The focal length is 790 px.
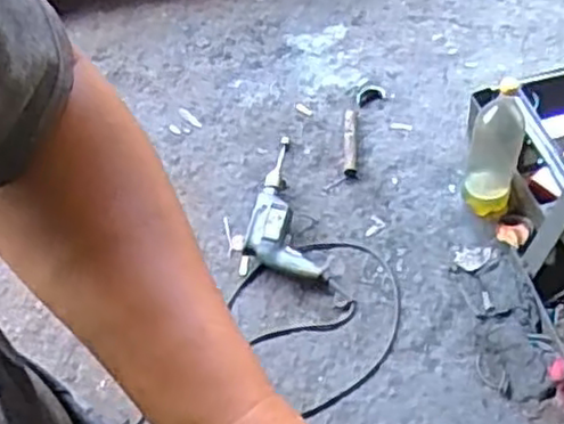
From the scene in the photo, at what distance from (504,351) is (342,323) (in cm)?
31.5

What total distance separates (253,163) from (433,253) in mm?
491

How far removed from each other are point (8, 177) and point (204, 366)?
0.407ft

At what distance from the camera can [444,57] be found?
2.052 meters

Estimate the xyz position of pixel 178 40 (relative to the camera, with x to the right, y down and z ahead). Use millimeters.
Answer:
(-286, -475, 2195)

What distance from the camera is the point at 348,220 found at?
5.628 ft

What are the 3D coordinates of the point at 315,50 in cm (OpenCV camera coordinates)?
(9.1, -44.3, 214.6)

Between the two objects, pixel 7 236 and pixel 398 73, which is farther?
pixel 398 73

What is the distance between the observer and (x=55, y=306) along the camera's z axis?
38.5 cm

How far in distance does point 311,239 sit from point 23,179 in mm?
1360

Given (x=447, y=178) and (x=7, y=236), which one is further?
(x=447, y=178)

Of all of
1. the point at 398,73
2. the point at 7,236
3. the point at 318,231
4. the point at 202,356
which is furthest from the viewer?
the point at 398,73

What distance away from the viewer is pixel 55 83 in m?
0.363

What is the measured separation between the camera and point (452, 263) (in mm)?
1624

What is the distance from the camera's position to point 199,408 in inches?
13.05

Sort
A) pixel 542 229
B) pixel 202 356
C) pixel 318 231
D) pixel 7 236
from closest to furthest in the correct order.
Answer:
pixel 202 356 < pixel 7 236 < pixel 542 229 < pixel 318 231

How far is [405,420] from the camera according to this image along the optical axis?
55.42 inches

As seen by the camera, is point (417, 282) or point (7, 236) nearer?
point (7, 236)

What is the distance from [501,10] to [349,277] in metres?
1.010

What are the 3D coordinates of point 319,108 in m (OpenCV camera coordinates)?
(0.096, -0.261, 1.984)

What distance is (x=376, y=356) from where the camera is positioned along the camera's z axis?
150.1 centimetres

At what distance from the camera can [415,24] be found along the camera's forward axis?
2.157m

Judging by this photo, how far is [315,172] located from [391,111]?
252mm
